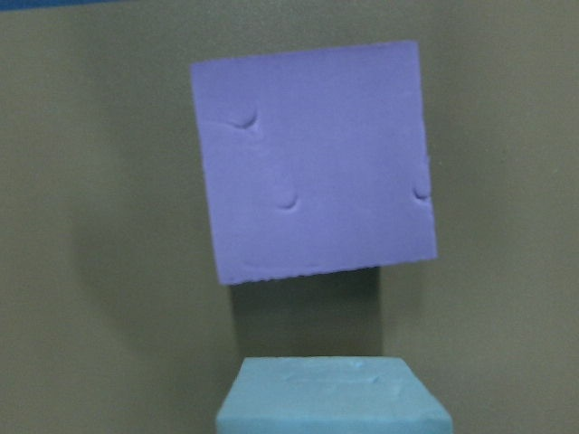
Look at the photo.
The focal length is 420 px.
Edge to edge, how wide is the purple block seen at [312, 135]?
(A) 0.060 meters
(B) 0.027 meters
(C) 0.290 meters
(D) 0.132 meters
A
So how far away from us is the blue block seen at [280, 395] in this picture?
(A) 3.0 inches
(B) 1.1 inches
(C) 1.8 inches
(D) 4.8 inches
D
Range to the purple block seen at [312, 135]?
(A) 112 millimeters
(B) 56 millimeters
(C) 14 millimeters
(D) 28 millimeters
A
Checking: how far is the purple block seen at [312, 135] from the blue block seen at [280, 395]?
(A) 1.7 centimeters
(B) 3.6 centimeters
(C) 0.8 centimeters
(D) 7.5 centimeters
D
